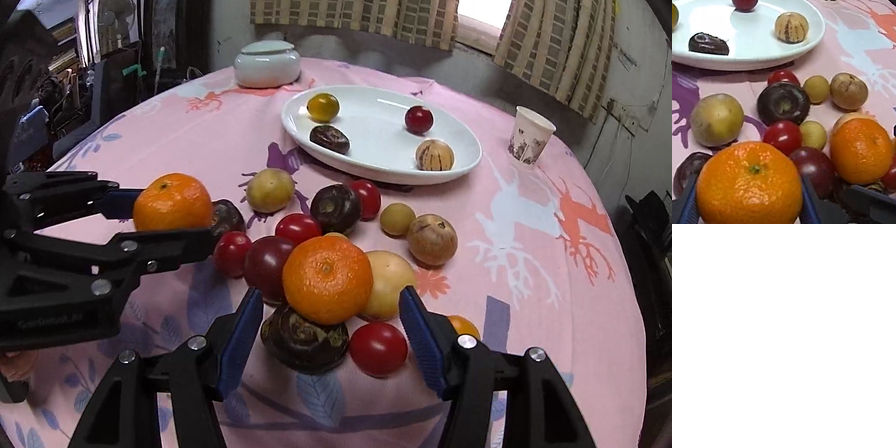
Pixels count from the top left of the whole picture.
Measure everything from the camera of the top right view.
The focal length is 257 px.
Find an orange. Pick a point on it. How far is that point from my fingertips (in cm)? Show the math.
Where the fingertips would meet: at (747, 181), depth ≈ 13.1 cm
Orange: at (749, 192), depth ≈ 9.0 cm
Forward = object depth - fingertip depth = 9.0 - 13.1 = -4.1 cm
Right of the fingertips ≈ 0.1 cm
Down from the fingertips ≈ -0.7 cm
Total distance = sqrt(forward^2 + right^2 + down^2) = sqrt((-4.1)^2 + 0.1^2 + (-0.7)^2) = 4.2 cm
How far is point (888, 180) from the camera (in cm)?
17.2
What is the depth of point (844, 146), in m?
0.151
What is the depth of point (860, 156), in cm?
14.5
